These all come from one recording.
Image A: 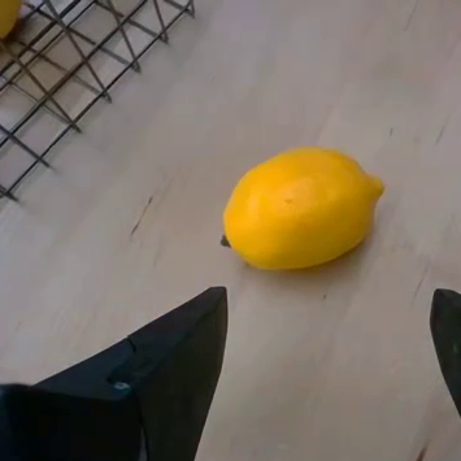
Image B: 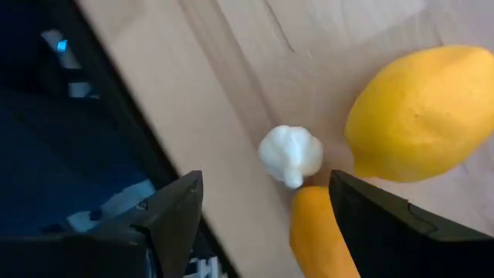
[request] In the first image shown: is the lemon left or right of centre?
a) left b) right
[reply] b
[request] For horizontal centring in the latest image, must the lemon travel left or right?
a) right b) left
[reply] b
